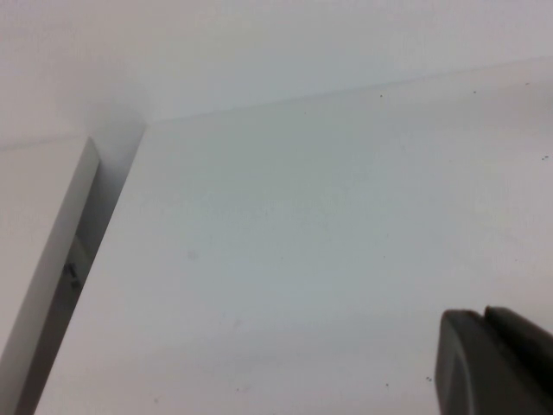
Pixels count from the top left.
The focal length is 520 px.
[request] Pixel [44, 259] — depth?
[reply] 394 millimetres
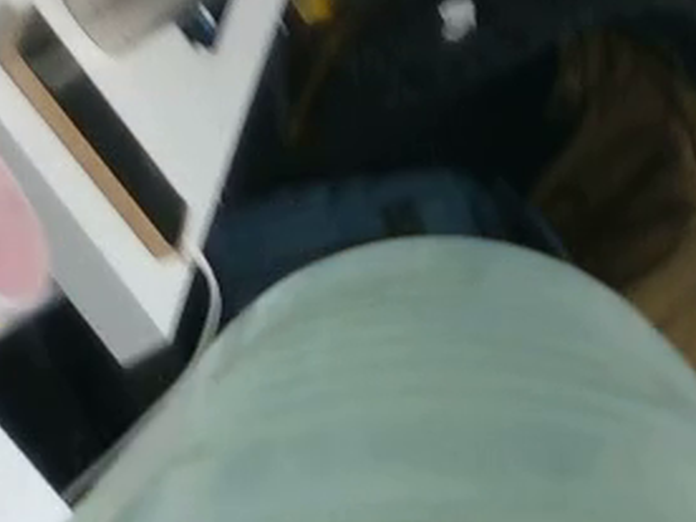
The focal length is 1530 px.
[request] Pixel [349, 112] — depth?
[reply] 1947 millimetres
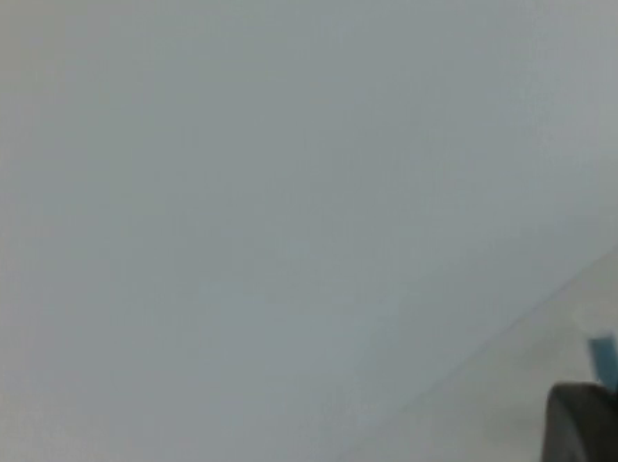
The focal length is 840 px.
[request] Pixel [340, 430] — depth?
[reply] 637 millimetres
